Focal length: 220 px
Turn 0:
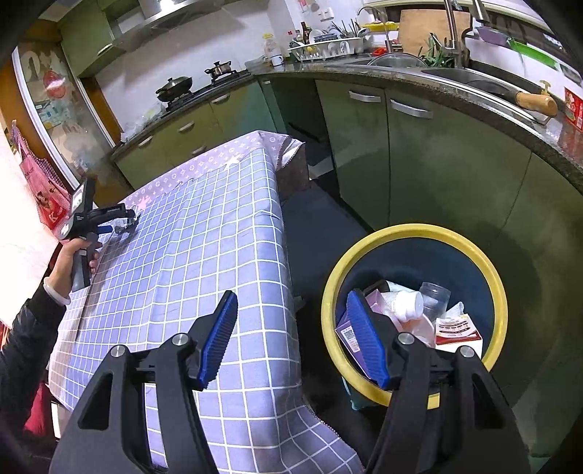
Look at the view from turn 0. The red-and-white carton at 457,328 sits 19.4 cm from the camera.
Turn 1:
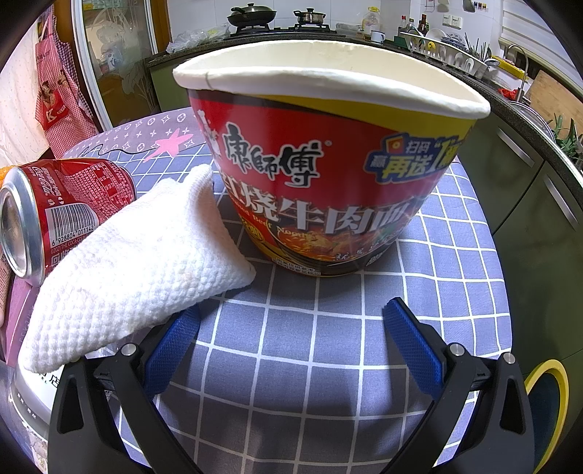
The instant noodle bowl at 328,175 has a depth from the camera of 5.5 cm.
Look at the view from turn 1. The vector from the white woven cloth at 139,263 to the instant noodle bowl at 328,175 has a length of 8.4 cm.
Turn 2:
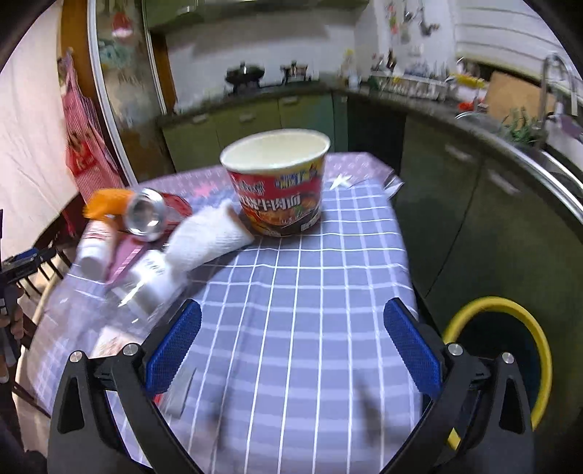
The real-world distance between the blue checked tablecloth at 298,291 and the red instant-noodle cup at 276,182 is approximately 10.7 cm.
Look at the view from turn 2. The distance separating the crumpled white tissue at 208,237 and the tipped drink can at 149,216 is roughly 7.5 cm.
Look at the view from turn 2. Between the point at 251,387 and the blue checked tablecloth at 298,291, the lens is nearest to the point at 251,387.
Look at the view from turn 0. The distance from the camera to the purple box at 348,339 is 21.7 cm.
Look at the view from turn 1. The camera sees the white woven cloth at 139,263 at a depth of 8.1 cm.
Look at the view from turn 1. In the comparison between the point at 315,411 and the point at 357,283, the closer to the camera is the point at 315,411.
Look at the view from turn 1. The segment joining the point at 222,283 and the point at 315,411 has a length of 7.8 cm.
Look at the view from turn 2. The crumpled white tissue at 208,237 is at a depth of 22.9 cm.
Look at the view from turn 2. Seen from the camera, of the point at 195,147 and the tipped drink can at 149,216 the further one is the point at 195,147.
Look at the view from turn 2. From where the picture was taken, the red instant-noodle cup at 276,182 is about 20.2 cm away.
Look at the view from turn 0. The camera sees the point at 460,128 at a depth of 31.3 cm.
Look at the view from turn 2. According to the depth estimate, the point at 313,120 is 143.1 cm from the camera.
